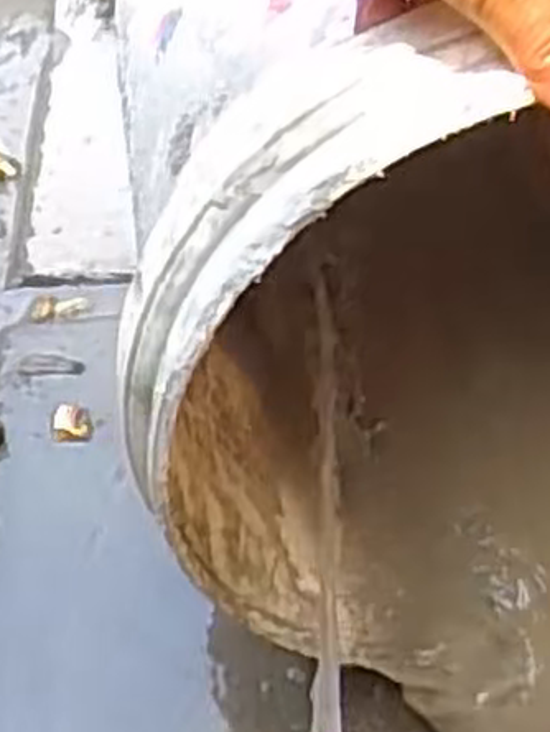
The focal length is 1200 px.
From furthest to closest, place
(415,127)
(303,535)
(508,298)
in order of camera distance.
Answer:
(508,298) → (303,535) → (415,127)

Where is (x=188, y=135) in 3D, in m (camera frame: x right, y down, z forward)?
(-0.033, -0.089, 0.463)

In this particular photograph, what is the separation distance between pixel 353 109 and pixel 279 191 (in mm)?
35

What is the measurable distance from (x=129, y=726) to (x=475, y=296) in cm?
28.8

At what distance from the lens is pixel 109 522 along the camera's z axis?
2.156ft

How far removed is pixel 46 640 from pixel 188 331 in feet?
0.919

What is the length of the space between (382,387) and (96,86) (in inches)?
16.04

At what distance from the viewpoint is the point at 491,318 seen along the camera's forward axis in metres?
0.656

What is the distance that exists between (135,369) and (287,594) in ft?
0.508

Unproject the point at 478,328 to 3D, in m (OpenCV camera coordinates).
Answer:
(0.112, -0.021, 0.654)

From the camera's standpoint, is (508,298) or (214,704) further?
(508,298)

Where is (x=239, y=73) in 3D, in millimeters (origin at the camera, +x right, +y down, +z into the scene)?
(-13, -110, 447)

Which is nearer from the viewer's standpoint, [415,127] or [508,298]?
[415,127]

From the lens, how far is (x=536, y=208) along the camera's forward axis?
0.684 m

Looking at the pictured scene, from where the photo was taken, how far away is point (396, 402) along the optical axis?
0.623 meters

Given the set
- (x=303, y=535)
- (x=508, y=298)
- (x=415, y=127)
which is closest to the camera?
(x=415, y=127)

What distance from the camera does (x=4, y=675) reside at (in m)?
0.604

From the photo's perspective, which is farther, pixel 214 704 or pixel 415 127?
pixel 214 704

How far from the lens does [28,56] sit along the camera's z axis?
3.077 ft

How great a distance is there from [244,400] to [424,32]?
0.912 feet

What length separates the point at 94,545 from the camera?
2.128ft

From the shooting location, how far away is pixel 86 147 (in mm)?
866

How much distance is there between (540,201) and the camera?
68.6cm
